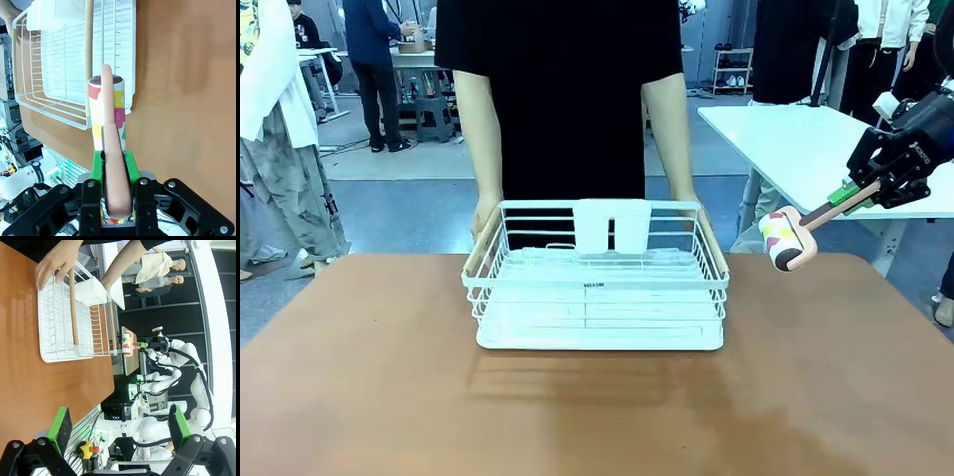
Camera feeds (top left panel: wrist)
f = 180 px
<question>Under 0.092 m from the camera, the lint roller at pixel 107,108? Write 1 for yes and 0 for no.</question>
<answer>0</answer>
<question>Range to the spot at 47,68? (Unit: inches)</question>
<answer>~25.5 in</answer>
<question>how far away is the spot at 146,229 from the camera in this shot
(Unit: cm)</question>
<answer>~7.5 cm</answer>
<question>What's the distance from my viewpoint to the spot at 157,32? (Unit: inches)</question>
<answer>~13.4 in</answer>
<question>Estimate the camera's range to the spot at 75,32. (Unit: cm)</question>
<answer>~49.6 cm</answer>
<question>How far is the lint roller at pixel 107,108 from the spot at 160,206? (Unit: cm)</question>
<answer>~10.6 cm</answer>
